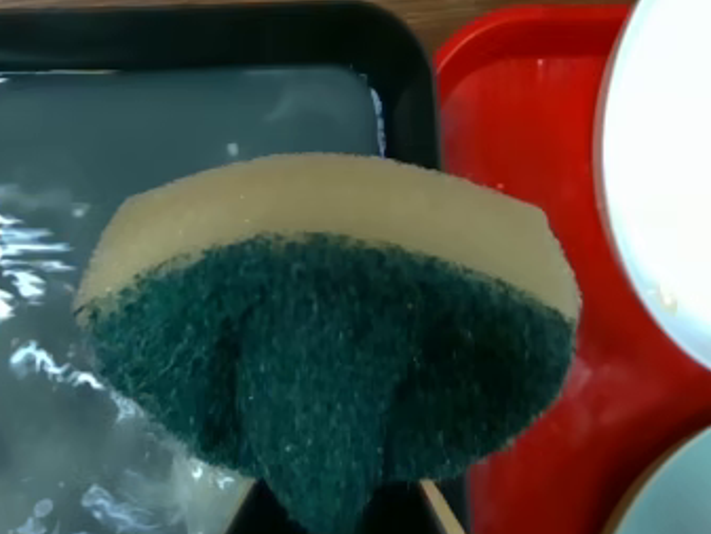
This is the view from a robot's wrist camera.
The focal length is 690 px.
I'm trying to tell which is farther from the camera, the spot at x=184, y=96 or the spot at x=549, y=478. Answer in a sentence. Comparing how far the spot at x=184, y=96 and the spot at x=549, y=478 are from the camera, the farther is the spot at x=549, y=478.
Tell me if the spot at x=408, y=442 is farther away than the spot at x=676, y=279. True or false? False.
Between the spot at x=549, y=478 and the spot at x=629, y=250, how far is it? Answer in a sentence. From the spot at x=629, y=250 to the spot at x=549, y=478 it is 9.0 cm.
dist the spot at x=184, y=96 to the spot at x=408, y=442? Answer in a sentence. The distance from the spot at x=184, y=96 to the spot at x=408, y=442 is 17.8 cm.
